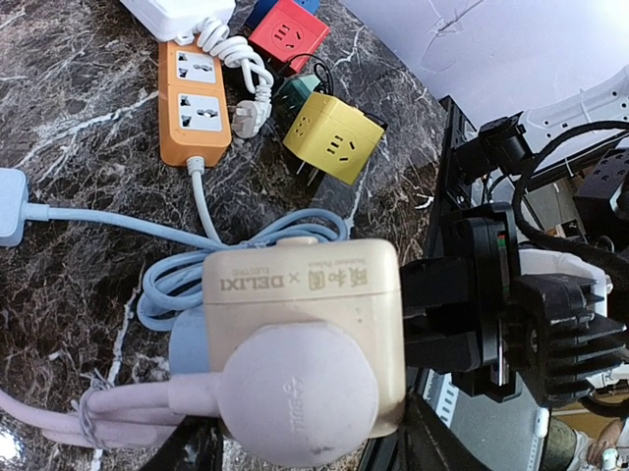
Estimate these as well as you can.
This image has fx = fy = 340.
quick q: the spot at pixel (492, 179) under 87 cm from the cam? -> Yes.
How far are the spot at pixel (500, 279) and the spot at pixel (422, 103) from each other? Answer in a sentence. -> Between the spot at pixel (500, 279) and the spot at pixel (422, 103), the distance is 49.3 cm.
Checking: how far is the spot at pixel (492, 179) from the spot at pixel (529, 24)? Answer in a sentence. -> The spot at pixel (529, 24) lies at a distance from the spot at pixel (492, 179) of about 32.7 cm.
